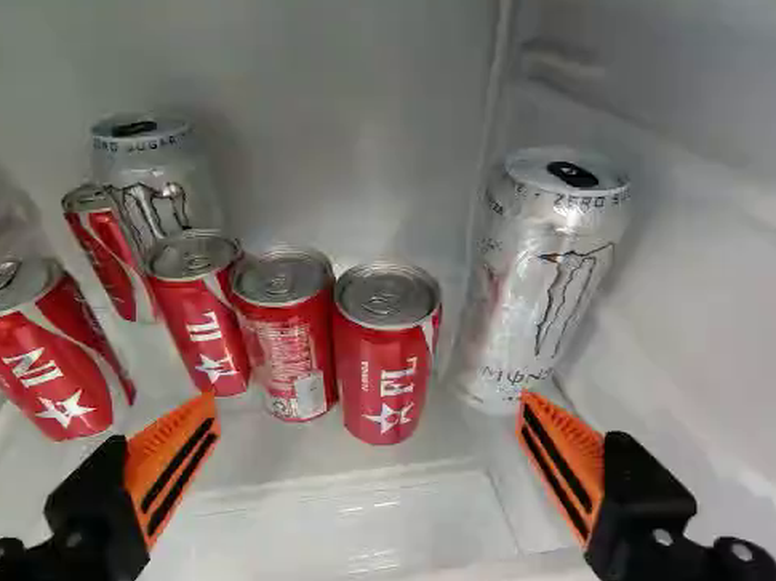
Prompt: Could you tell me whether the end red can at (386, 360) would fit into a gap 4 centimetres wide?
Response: no

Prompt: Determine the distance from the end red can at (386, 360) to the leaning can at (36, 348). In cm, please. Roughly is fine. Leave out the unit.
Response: 18

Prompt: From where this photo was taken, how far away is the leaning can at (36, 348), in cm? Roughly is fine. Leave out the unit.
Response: 19

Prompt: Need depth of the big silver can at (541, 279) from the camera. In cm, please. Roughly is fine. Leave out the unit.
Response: 18

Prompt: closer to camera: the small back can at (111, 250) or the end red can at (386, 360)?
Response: end red can

